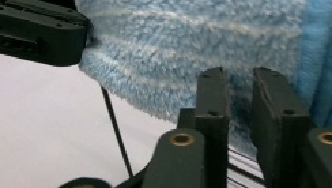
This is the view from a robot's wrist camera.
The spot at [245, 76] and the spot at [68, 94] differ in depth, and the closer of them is the spot at [245, 76].
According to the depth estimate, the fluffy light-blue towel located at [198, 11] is 12.8 centimeters from the camera.
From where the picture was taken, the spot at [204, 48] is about 12.9 centimeters away.
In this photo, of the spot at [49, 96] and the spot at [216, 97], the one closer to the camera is the spot at [216, 97].
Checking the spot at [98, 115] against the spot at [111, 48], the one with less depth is the spot at [111, 48].
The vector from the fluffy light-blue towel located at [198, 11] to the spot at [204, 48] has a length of 1.6 centimeters.
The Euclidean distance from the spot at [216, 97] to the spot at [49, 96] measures 51.0 centimeters.
